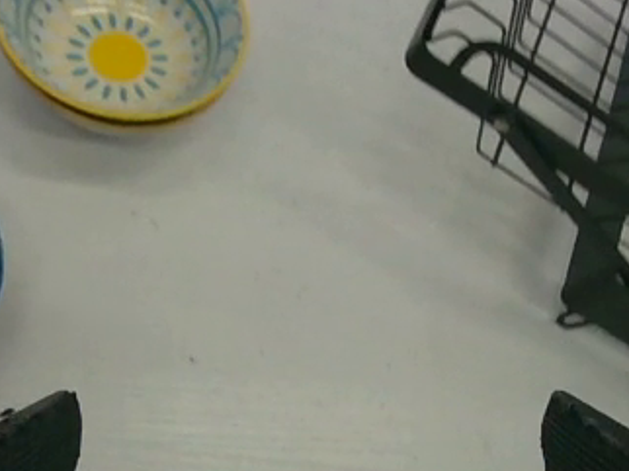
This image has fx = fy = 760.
Question: Could you estimate how far the surface at column 14, row 61 is from the camera?
[A] 21.1 centimetres [B] 36.0 centimetres [C] 7.2 centimetres [D] 12.4 centimetres
Answer: [B]

Question: is the camera less than 30 centimetres away from the surface at column 557, row 241
[A] No [B] Yes
Answer: [A]

Question: For this image, determine the depth of the surface at column 59, row 102.
[A] 16.7 centimetres [B] 79.2 centimetres [C] 36.4 centimetres
Answer: [C]

Question: Which is farther out, the surface at column 360, row 0 or the surface at column 8, row 24?
[A] the surface at column 8, row 24 [B] the surface at column 360, row 0
Answer: [B]

Question: Tell me the distance between the camera and the surface at column 626, row 196.
[A] 210.8 centimetres [B] 67.5 centimetres [C] 38.2 centimetres [D] 119.3 centimetres
Answer: [C]

Question: dist the surface at column 59, row 102 to the surface at column 626, row 196?
[A] 7.3 centimetres [B] 27.9 centimetres [C] 14.3 centimetres [D] 3.7 centimetres
Answer: [B]

Question: If I'm looking through this camera, how far away is the surface at column 196, row 57?
[A] 20.0 centimetres [B] 42.7 centimetres
Answer: [B]

